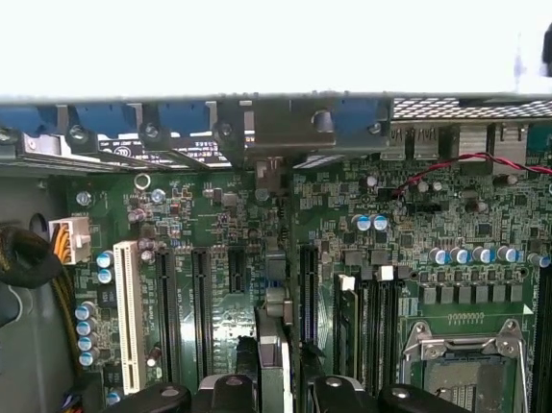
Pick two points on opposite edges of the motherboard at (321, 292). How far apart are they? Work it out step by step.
Real span ≈ 26.6 cm
Opposite edges: (90, 312), (540, 274)
Apparent span = sqrt((540 - 90)^2 + (312 - 274)^2) = 452 px
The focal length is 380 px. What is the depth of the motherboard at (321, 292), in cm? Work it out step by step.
Distance = focal length * real span / apparent span = 380 * 26.6 / 452 = 22.4 cm
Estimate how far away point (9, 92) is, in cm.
6.1
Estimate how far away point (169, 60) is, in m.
0.061
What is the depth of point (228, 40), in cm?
6.1
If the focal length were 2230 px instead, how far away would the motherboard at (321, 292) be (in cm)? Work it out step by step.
Distance = focal length * real span / apparent span = 2230 * 26.6 / 452 = 131.2 cm
